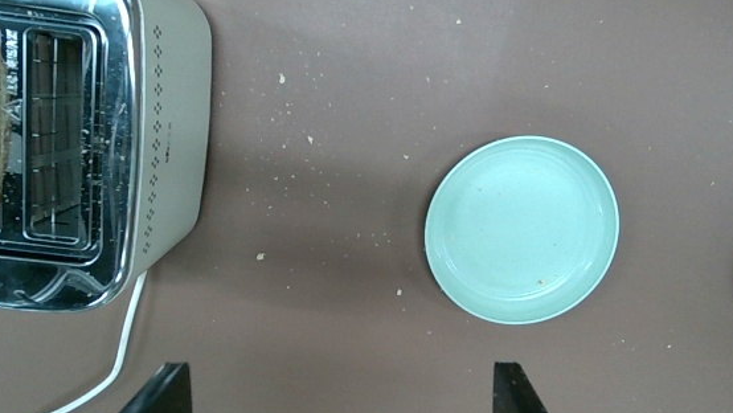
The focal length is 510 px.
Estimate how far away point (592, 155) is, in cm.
52.7
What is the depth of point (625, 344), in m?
0.569
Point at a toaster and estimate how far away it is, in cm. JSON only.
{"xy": [105, 48], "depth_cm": 32.0}
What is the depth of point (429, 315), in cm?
55.5
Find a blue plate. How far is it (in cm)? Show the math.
Position in the image: (523, 219)
Edges: (425, 230), (618, 230)
Apparent span = 618 - 425 = 193 px
Actual span ≈ 20.0 cm
Depth = focal length * actual span / apparent span = 510 * 20.0 / 193 = 52.8 cm
